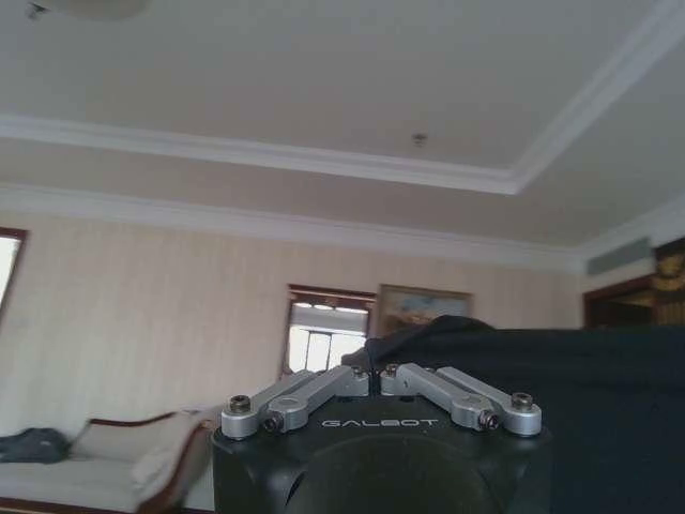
Operator: Identify the one closer to the camera: the spot at (178, 152) or the spot at (62, 62).
Robot: the spot at (62, 62)
Operator: Seen from the camera, which is farther off, the spot at (139, 479) or the spot at (307, 36)?
Robot: the spot at (139, 479)
Operator: From where this photo was taken, how far away is the spot at (565, 162), in metres?
Robot: 2.3m
Operator: What depth does the camera see the spot at (557, 275) at, in metres?
Robot: 3.6m
Operator: What depth does the camera see the spot at (335, 123) at, in metres?
Robot: 2.4m
Operator: Distance between the spot at (565, 162) and the spot at (178, 152) please
Measure in metres.
Robot: 2.3m
